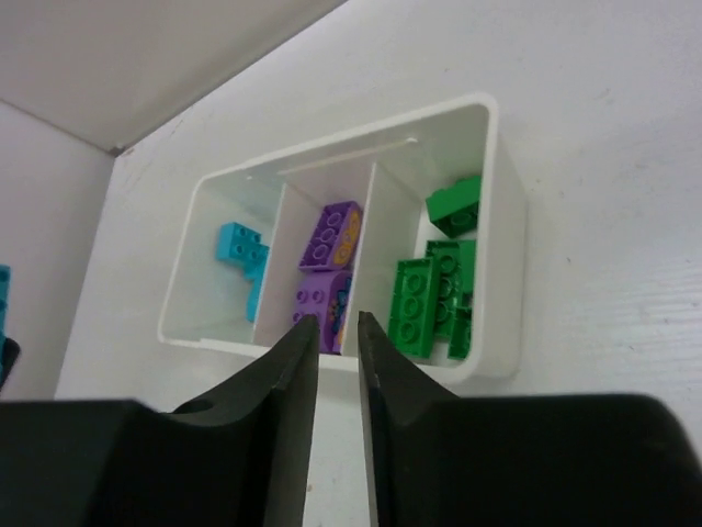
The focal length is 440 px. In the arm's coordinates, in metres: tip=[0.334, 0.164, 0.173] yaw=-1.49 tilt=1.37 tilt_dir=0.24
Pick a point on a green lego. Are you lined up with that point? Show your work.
Green lego: pixel (452, 208)
Spot straight below the gripper: (500, 385)
Gap right in the image ≈ 0.001 m
Gap up in the image ≈ 0.102 m
Image right, in the arm's axes = (cos(yaw), sin(yaw)) = (cos(-1.49), sin(-1.49)) = (0.081, -0.997)
Image up, in the arm's axes = (-sin(yaw), cos(yaw)) = (0.997, 0.081)
Move = gap right * image right + gap up * image up = 0.001 * (0.081, -0.997) + 0.102 * (0.997, 0.081) = (0.102, 0.007) m
Goal = tip + move = (0.334, 0.164) + (0.102, 0.007) = (0.436, 0.171) m
Length of the move = sqrt(0.102^2 + 0.007^2) = 0.102 m
Lined up (within 0.02 m)? 0.102 >= 0.02, so no
